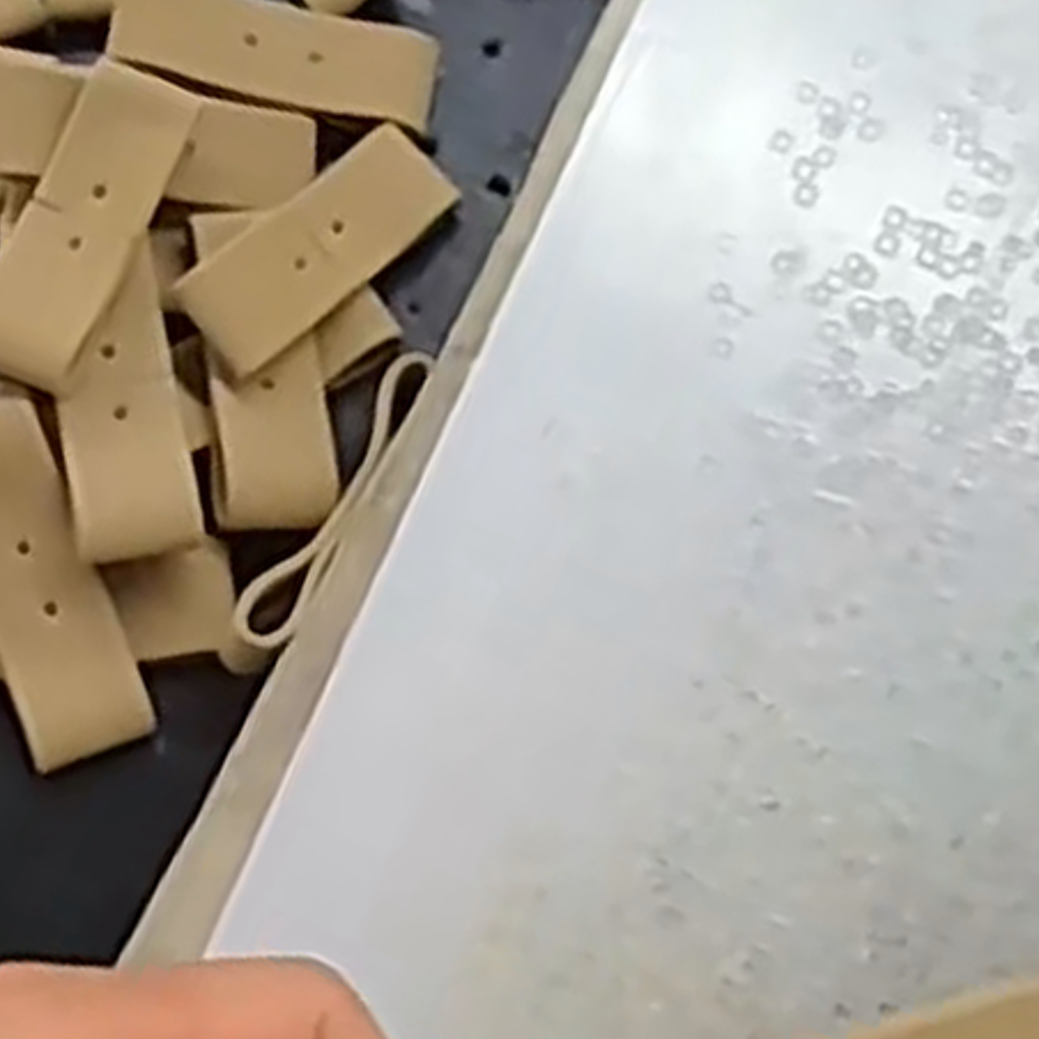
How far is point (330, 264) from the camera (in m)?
0.324
